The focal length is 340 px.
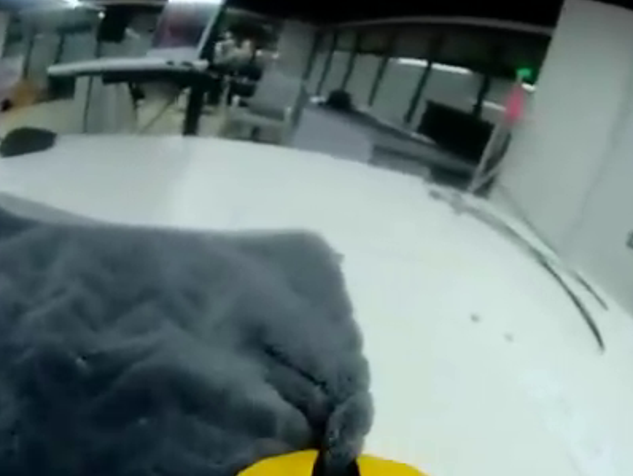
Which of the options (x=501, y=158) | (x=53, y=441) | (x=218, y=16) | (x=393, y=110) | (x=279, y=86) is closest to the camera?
(x=53, y=441)

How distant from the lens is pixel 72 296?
0.390ft

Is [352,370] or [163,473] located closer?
[163,473]

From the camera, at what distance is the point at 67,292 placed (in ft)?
0.39

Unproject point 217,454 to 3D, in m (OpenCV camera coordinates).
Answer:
(-0.033, 0.067, 0.088)

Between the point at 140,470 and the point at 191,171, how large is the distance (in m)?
0.37

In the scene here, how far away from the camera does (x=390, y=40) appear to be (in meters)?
4.21

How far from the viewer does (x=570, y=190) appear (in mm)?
2044

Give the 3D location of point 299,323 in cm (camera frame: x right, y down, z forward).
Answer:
(-0.7, 3.7, 14.2)

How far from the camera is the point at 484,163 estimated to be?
2.45 metres

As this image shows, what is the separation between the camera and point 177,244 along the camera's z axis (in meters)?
0.16

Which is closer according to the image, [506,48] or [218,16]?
[218,16]

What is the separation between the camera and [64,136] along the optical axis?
0.44 meters

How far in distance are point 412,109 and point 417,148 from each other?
6.999 ft

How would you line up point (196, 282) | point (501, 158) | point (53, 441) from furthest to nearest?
point (501, 158) → point (196, 282) → point (53, 441)

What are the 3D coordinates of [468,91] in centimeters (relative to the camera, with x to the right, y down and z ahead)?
(164.5, -170.5, 326.1)

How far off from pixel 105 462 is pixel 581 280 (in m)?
0.79

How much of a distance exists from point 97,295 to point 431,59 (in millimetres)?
4499

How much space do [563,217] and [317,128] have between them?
2017 millimetres

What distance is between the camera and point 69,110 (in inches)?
108.03

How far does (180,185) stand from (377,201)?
27.6cm

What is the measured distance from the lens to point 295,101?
3.47 m

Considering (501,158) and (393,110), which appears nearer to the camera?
(501,158)
